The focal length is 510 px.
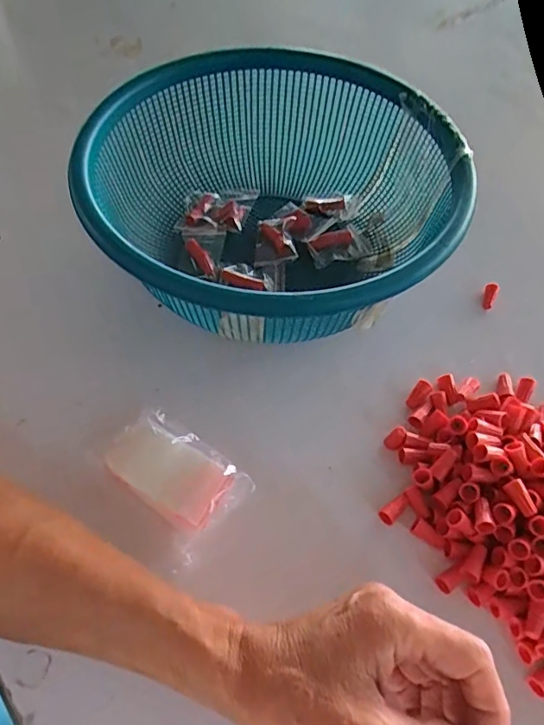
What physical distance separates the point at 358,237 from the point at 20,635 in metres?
0.40

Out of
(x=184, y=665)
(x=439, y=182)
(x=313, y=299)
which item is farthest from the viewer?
(x=439, y=182)

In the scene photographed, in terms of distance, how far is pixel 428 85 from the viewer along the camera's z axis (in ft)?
3.48

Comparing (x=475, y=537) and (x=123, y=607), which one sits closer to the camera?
(x=123, y=607)

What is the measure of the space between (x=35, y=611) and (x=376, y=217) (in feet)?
1.36

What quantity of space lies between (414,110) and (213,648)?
1.415 feet

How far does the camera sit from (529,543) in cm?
31.1

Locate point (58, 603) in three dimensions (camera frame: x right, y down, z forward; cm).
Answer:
(-10.8, 12.2, 25.7)

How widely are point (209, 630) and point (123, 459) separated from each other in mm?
133

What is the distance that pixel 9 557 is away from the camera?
258 millimetres

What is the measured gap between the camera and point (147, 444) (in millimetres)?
344

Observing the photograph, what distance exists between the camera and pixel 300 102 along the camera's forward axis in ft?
1.60

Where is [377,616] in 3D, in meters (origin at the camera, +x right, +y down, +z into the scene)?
(0.049, 0.119, 0.237)

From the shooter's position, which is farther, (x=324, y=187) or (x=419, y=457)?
(x=324, y=187)

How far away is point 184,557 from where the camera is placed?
31.7 cm

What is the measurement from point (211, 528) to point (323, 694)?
12.3 centimetres

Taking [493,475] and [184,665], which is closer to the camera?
[184,665]

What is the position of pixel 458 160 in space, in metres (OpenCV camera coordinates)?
(0.142, -0.154, 0.386)

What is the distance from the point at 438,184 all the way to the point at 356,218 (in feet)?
0.30

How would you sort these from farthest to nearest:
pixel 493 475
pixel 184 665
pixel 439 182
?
pixel 439 182 → pixel 493 475 → pixel 184 665

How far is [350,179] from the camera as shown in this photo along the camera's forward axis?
1.652ft

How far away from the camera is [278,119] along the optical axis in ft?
1.68

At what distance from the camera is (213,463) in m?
0.34
